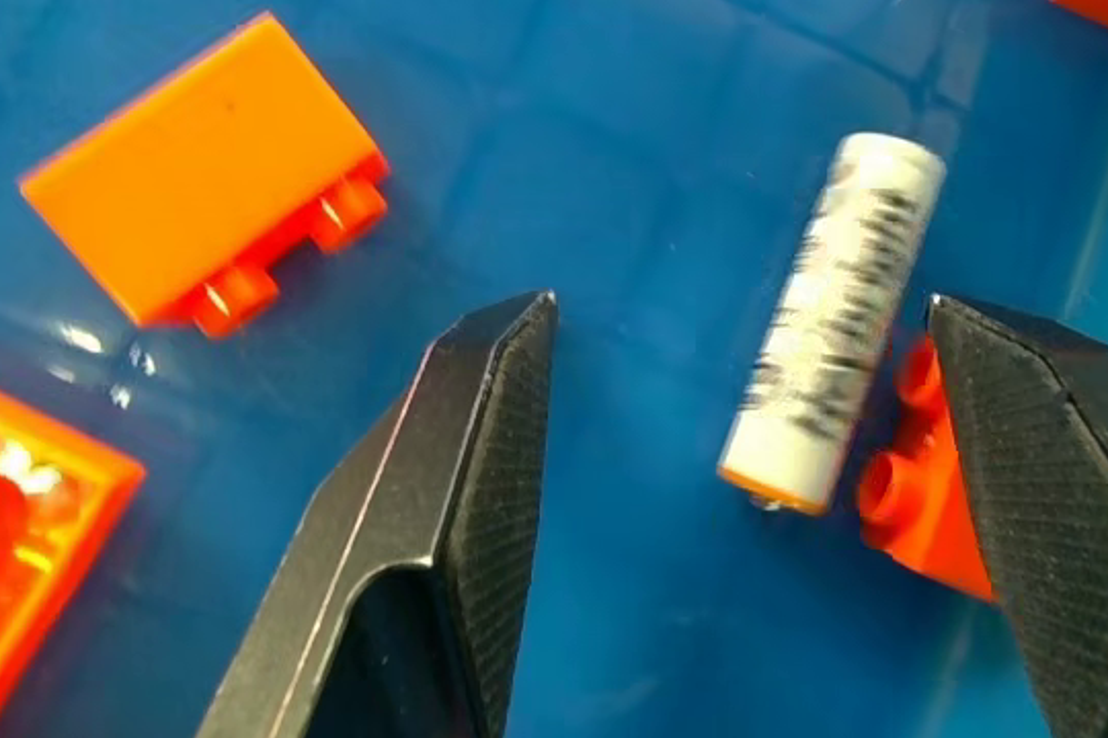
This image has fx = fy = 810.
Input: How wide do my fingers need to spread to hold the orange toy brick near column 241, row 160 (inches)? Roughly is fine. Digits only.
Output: 1
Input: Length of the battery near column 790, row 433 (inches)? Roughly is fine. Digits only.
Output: 2
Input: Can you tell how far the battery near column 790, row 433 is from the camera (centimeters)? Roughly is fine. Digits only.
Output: 11
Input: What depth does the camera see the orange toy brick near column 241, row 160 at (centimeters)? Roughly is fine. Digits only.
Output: 10
